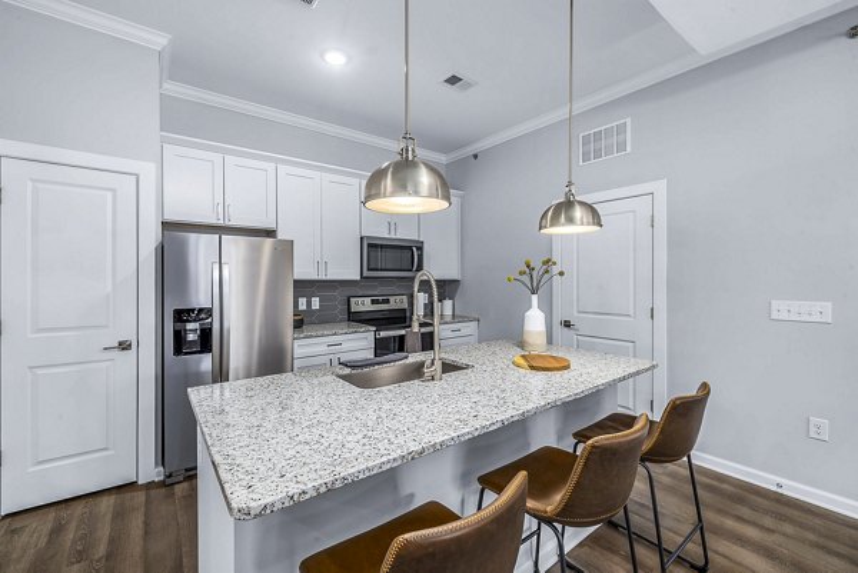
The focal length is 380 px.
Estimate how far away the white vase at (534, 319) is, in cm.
231.2
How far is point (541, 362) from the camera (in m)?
1.949
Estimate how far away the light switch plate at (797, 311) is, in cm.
234.4
